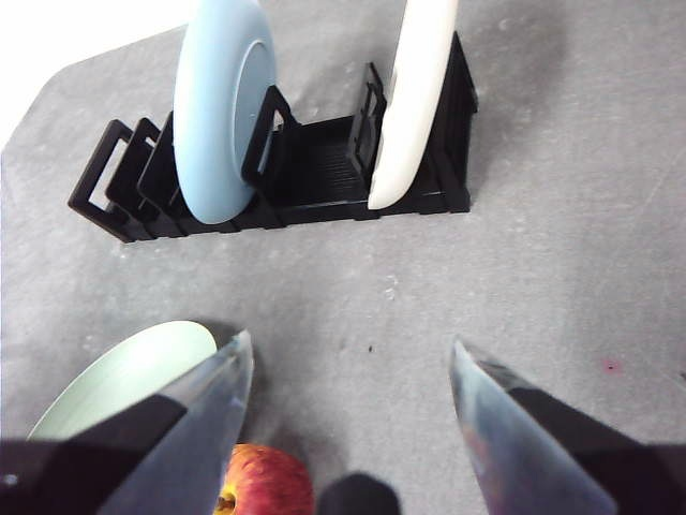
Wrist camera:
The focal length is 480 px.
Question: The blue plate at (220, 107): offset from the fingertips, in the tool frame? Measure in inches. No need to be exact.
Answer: 4 left, 2 up and 9 forward

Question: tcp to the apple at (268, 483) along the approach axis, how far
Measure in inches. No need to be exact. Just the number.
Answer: 4

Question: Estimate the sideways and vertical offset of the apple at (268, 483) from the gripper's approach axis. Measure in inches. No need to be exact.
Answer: 2 left and 6 down

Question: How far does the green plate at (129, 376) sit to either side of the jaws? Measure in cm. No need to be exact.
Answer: 20 left

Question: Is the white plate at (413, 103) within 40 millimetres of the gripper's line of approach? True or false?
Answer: false

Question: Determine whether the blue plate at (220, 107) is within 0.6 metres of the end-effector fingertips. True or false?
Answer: true

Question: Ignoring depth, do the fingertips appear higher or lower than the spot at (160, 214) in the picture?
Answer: lower

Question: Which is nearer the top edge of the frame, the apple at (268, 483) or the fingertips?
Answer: the fingertips

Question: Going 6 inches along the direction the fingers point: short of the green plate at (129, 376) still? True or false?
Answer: true

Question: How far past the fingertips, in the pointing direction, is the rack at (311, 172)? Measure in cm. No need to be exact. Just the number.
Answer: 36

